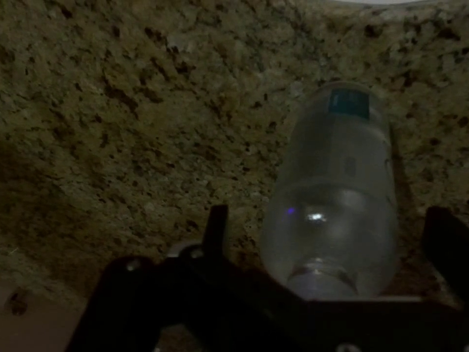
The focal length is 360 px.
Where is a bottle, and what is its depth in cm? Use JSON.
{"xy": [329, 241], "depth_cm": 14.2}
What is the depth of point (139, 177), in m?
0.33
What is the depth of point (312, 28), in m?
0.21
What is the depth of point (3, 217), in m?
0.43
